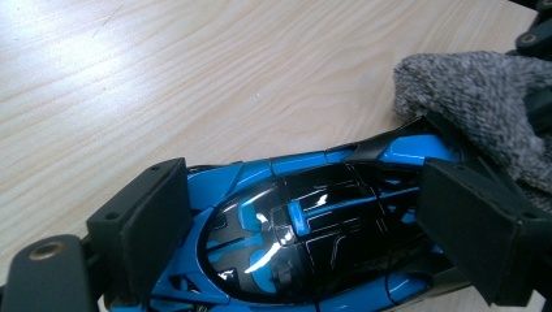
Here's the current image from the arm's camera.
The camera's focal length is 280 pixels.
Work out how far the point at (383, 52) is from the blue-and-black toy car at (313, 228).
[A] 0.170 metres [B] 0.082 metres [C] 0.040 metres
A
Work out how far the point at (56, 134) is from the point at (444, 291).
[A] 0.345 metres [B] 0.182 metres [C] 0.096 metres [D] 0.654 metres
B
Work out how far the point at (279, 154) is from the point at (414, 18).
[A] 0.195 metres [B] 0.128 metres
A
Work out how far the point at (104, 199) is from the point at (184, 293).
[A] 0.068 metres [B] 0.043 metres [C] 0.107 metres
A
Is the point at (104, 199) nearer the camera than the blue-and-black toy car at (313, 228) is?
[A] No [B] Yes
A
